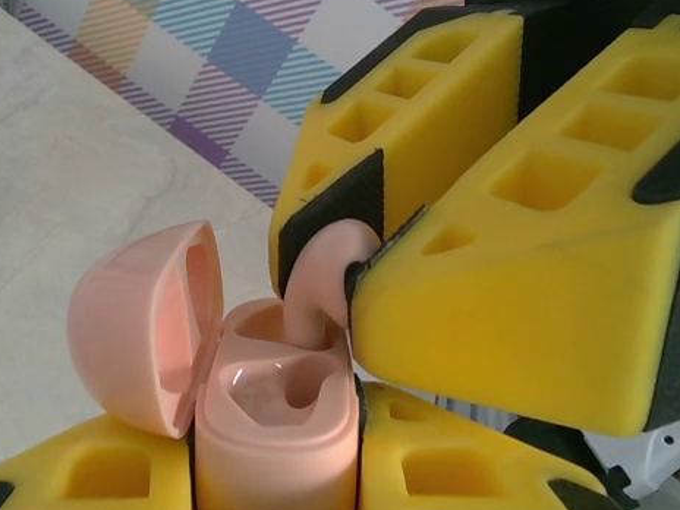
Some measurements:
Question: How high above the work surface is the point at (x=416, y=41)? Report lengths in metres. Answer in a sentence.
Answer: Its height is 0.337 m.

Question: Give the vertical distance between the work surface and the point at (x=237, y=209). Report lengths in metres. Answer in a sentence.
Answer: It's 0.000 m up.

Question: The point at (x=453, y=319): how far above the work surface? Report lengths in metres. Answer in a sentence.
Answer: It's 0.322 m up.

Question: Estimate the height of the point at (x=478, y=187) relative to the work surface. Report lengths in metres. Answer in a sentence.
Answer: Its height is 0.334 m.

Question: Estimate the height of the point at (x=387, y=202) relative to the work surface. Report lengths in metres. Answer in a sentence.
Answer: Its height is 0.319 m.

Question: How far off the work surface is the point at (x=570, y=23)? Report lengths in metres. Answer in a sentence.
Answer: It's 0.355 m up.

